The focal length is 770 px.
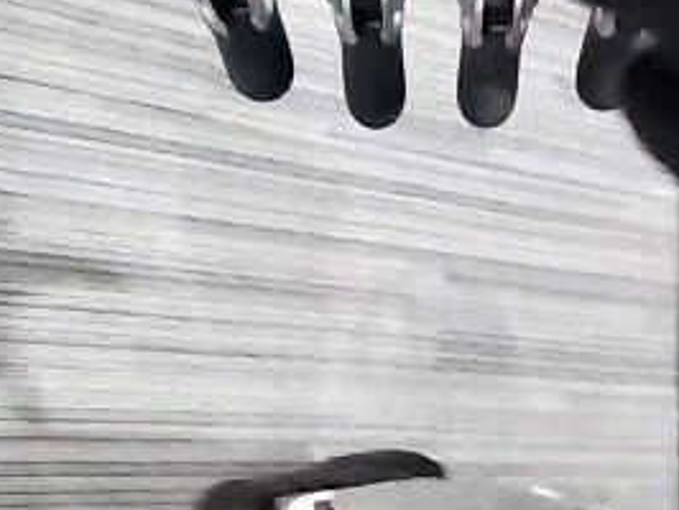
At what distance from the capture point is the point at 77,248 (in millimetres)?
523

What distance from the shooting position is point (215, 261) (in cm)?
54.7

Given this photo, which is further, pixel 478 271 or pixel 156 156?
pixel 478 271

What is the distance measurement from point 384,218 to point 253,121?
115 mm

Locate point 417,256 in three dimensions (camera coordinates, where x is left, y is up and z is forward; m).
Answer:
(-0.062, -0.002, 0.590)

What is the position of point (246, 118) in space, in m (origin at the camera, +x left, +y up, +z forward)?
(0.062, 0.095, 0.571)

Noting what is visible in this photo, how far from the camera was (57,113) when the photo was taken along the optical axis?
0.535 metres

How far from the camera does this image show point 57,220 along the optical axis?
0.524 meters

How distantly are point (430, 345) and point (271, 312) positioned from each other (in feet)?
0.396

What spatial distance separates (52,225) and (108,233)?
0.105ft

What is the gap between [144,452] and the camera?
1.680ft

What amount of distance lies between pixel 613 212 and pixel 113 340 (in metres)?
0.414

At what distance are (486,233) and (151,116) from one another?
0.847ft

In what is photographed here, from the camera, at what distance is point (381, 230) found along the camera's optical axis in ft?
1.920

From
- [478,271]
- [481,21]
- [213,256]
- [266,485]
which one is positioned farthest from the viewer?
[478,271]

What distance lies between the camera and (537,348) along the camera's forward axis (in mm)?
607

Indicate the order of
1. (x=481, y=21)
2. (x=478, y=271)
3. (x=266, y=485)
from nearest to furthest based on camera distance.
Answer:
(x=481, y=21) → (x=266, y=485) → (x=478, y=271)

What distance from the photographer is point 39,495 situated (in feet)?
1.616

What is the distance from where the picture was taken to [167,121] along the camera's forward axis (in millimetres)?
554

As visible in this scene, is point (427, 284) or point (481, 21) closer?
point (481, 21)

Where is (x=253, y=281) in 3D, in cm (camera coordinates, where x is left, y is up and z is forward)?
(5.6, -2.0, 55.1)

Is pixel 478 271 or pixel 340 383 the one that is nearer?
pixel 340 383

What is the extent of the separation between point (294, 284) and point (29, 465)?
0.196m
